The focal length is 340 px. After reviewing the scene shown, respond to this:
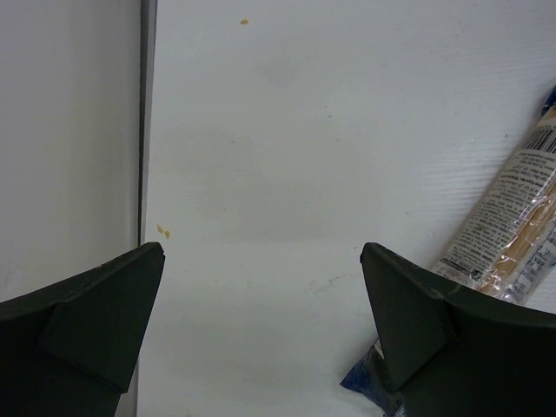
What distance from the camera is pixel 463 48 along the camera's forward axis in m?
0.275

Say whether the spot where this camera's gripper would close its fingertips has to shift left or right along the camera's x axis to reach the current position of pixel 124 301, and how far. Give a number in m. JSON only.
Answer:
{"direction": "left", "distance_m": 0.045}

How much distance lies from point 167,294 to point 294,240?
0.145m

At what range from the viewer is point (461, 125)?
0.882ft

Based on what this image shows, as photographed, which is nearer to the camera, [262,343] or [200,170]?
[262,343]

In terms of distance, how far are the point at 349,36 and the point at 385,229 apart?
17.9 centimetres

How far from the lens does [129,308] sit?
11.3cm

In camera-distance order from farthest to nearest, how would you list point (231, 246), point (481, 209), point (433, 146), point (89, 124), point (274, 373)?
point (89, 124), point (231, 246), point (274, 373), point (433, 146), point (481, 209)

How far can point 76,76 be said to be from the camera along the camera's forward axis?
361mm

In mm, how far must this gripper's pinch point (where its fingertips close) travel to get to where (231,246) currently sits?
179

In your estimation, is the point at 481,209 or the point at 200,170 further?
the point at 200,170

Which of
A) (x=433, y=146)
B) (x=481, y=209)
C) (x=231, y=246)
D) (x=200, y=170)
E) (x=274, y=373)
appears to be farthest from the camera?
(x=200, y=170)

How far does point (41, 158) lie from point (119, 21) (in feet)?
0.742

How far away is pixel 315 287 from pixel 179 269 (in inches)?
5.50

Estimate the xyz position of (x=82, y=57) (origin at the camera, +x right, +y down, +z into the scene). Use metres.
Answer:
(-0.219, -0.172, 0.371)

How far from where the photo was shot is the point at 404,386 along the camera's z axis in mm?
103

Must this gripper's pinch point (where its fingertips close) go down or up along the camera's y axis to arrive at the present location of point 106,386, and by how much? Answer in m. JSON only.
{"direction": "down", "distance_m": 0.034}

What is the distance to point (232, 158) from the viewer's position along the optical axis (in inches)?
13.16

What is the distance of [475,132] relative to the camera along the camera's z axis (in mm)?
265

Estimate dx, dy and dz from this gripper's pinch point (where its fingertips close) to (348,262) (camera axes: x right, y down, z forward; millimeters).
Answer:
(63, 25, 136)

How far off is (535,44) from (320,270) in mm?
243

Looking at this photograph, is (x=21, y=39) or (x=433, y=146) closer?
(x=433, y=146)

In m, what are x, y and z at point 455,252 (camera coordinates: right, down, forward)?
(0.125, 0.028, 0.241)

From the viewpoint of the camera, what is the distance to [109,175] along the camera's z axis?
39.4cm

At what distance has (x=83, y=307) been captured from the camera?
0.282ft

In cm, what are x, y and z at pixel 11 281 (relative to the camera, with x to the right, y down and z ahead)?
(-22.5, 5.7, 28.2)

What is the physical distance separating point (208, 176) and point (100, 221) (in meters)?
0.140
